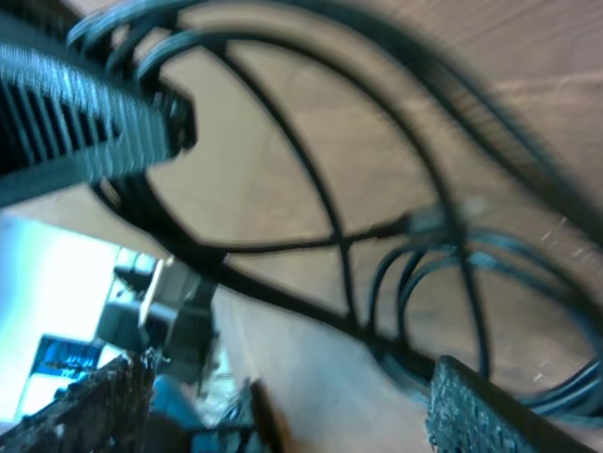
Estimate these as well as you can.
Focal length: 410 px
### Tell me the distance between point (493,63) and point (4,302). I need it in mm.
4159 millimeters

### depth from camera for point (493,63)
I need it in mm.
302 millimeters

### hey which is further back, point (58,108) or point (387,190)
Point (387,190)

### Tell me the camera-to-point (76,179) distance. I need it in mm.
119 millimeters

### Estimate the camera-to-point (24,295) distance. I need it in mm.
3434 millimeters

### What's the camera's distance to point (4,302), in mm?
3400 millimeters

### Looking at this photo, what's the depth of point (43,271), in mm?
3448 millimeters

